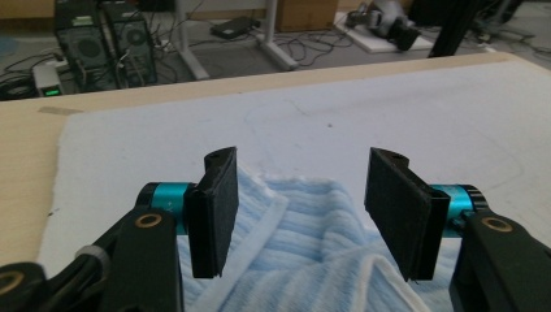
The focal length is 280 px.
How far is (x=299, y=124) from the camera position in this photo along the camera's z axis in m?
0.33

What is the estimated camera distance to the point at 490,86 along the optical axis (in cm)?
47.2

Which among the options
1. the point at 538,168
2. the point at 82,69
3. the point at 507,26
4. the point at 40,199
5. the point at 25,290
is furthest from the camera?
the point at 507,26

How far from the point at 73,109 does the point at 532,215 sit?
0.50 meters

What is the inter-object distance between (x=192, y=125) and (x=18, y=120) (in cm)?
19.0

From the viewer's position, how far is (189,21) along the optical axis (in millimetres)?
2237

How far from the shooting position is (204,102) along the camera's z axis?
1.128ft

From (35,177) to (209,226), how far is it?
0.866 feet

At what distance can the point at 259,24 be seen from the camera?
2288mm

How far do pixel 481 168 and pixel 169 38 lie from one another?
1.99 m

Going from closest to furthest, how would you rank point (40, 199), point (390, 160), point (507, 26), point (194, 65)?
point (390, 160) → point (40, 199) → point (194, 65) → point (507, 26)

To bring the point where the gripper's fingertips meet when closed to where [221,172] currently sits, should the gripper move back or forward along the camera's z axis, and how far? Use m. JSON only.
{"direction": "back", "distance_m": 0.028}

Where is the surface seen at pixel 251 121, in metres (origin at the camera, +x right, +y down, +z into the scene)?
(-0.028, -0.040, 0.325)

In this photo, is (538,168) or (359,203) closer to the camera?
(359,203)

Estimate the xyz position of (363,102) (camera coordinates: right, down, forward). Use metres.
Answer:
(0.120, -0.074, 0.386)

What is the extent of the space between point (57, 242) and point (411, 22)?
2984mm

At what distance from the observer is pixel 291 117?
1.114 feet

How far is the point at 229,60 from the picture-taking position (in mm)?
1837

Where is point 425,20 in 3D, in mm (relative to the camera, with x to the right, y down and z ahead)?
(1460, -1324, 2727)

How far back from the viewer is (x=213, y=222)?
0.07 metres

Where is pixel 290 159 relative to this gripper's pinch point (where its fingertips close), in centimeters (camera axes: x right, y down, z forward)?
(0.5, -0.4, 17.2)

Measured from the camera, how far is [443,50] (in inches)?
53.69

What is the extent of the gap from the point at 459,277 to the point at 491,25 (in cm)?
367.4

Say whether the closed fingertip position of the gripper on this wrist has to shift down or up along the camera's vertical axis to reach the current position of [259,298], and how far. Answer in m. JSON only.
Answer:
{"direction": "down", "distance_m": 0.085}

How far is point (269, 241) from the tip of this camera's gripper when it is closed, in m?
0.12

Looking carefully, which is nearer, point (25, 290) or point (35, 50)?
point (25, 290)

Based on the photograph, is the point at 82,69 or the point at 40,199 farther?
the point at 82,69
